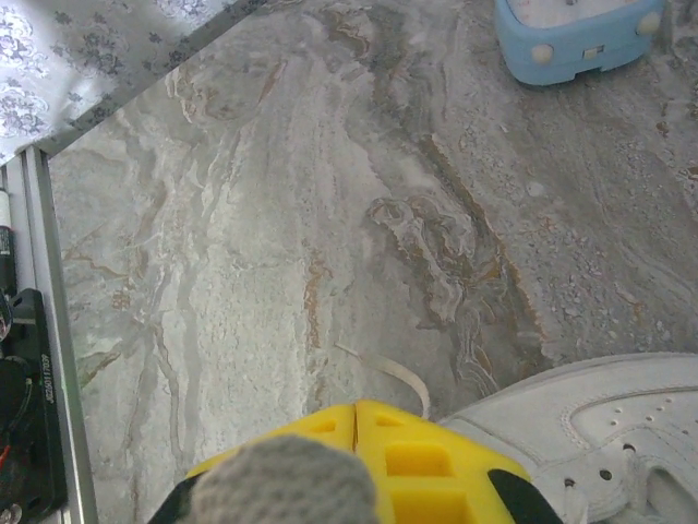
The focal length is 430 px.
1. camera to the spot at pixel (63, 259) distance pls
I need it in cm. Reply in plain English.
The spot at pixel (63, 259) is at a depth of 40.3cm.
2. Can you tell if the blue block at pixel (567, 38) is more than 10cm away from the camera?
Yes.
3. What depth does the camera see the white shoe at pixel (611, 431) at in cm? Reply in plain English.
In this image, the depth of the white shoe at pixel (611, 431) is roughly 16.3cm.
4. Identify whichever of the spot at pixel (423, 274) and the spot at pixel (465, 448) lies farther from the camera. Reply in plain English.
Out of the spot at pixel (423, 274) and the spot at pixel (465, 448), the one further from the camera is the spot at pixel (423, 274).
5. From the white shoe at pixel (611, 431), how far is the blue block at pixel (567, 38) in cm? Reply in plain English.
The white shoe at pixel (611, 431) and the blue block at pixel (567, 38) sit about 22.3cm from each other.
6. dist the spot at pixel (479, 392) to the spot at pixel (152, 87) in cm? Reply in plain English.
A straight line from the spot at pixel (479, 392) to the spot at pixel (152, 87) would be 45.5cm long.
